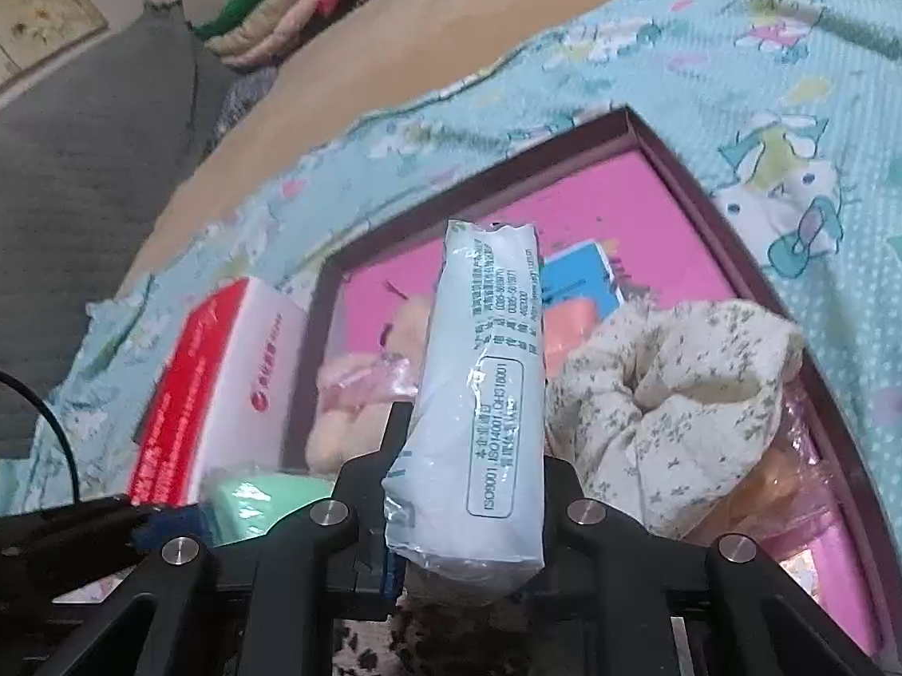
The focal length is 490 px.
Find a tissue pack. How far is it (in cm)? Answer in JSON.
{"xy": [481, 399], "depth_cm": 8.0}
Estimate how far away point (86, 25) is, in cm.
127.8
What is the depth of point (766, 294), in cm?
15.2
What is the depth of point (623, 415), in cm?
11.0
